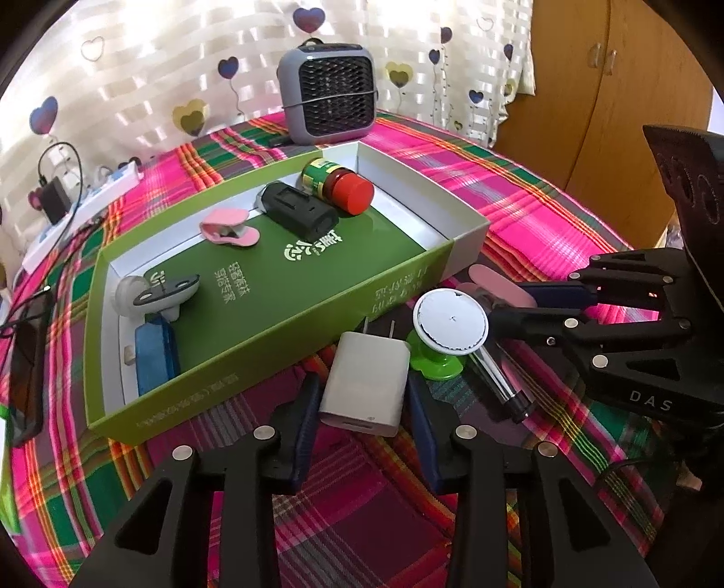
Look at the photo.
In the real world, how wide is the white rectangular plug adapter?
Approximately 3.1 cm.
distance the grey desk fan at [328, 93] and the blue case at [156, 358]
Approximately 30.3 cm.
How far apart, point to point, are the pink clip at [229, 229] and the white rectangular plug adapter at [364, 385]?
Approximately 14.1 cm.
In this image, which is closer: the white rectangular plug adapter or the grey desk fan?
The white rectangular plug adapter.
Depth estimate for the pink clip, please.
Approximately 17.3 cm.
